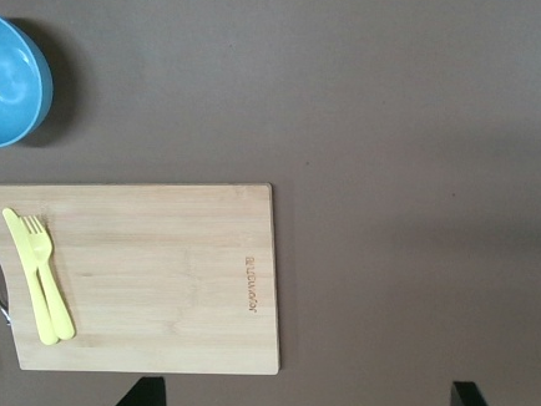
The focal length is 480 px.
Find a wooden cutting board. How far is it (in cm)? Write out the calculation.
Position in the image: (165, 267)
Edge pixels: (6, 281), (275, 279)
Span in pixels = √((275 - 6)² + (281 - 279)²) = 269 px
Real span ≈ 32.5 cm
Distance from the camera = focal length · real span / span in pixels = 480 · 32.5 / 269 = 58.0 cm
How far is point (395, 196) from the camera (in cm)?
54.8
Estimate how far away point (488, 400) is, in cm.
61.6
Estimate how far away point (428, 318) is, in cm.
58.7
